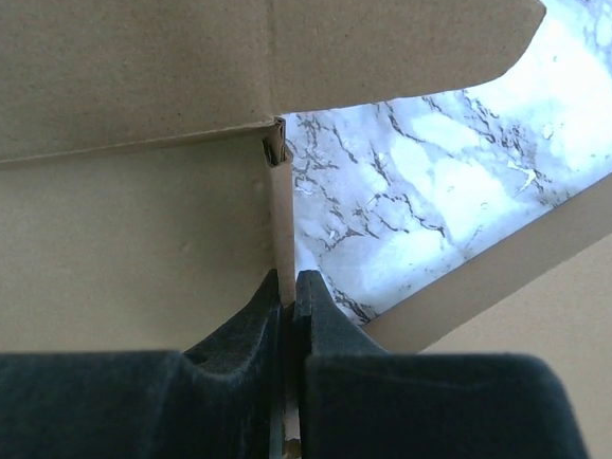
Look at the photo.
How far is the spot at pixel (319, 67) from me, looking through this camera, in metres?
0.104 m or so.
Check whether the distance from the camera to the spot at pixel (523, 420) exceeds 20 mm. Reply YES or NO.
YES
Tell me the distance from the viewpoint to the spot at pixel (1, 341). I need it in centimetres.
I'd say 15.3 cm.
